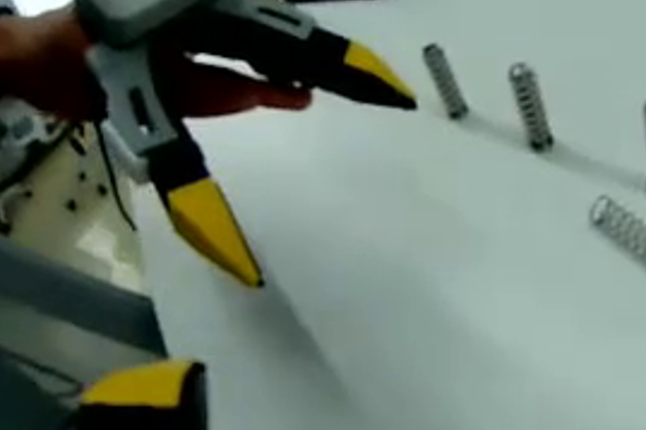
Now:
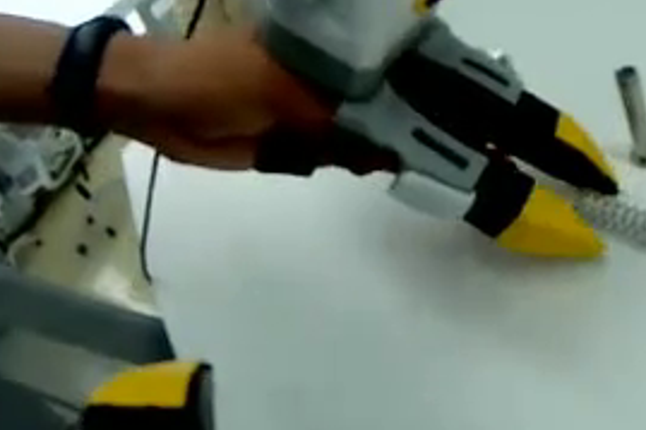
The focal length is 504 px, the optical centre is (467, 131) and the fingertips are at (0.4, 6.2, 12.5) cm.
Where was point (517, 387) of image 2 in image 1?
[520, 400]
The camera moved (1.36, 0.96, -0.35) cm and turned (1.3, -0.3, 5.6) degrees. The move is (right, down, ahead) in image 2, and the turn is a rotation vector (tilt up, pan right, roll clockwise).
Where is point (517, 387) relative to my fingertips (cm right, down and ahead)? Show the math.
Match in image 1: (520, 400)
Lens distortion: too large to triangulate
Estimated depth ≈ 19.1 cm
Right of the camera ≈ 2.1 cm
Down from the camera ≈ 10.7 cm
Offset = (right, down, depth) − fingertips = (2.1, 10.7, 19.1) − (0.4, 6.2, 12.5) = (1.7, 4.5, 6.6) cm
If I closed now, would that point be between the fingertips? no
